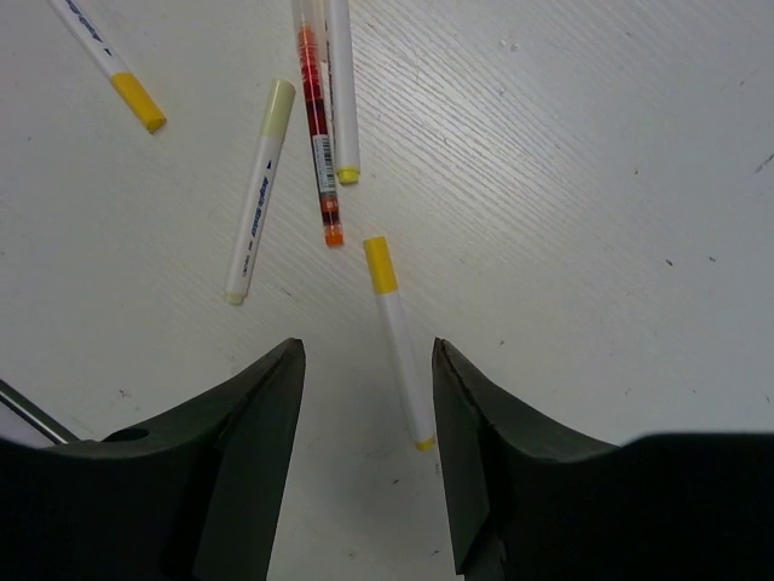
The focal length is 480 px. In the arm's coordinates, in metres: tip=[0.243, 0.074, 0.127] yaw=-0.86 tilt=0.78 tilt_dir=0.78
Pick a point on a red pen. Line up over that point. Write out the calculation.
Red pen: pixel (318, 133)
Spot straight below the gripper: (390, 306)
Offset right in the image ≈ -0.038 m
Offset up in the image ≈ 0.092 m
Image right, in the arm's axes = (cos(yaw), sin(yaw)) = (cos(-0.86), sin(-0.86)) = (0.652, -0.758)
Image up, in the arm's axes = (-sin(yaw), cos(yaw)) = (0.758, 0.652)
Move = offset right * image right + offset up * image up = -0.038 * (0.652, -0.758) + 0.092 * (0.758, 0.652) = (0.045, 0.089) m
New position = tip + move = (0.243, 0.074) + (0.045, 0.089) = (0.288, 0.163) m
Length of the move = sqrt(0.045^2 + 0.089^2) = 0.100 m
Lined up before moving (within 0.02 m)? 0.100 >= 0.02, so no
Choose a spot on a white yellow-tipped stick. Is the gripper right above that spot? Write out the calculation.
White yellow-tipped stick: pixel (399, 340)
Spot straight below the gripper: (390, 306)
Offset right in the image ≈ 0.005 m
Offset up in the image ≈ -0.019 m
Image right, in the arm's axes = (cos(yaw), sin(yaw)) = (cos(-0.86), sin(-0.86)) = (0.652, -0.758)
Image up, in the arm's axes = (-sin(yaw), cos(yaw)) = (0.758, 0.652)
Move = offset right * image right + offset up * image up = 0.005 * (0.652, -0.758) + (-0.019) * (0.758, 0.652) = (-0.011, -0.016) m
New position = tip + move = (0.243, 0.074) + (-0.011, -0.016) = (0.232, 0.058) m
Length of the move = sqrt((-0.011)^2 + (-0.016)^2) = 0.019 m
Lined up (within 0.02 m)? 0.019 < 0.02, so yes
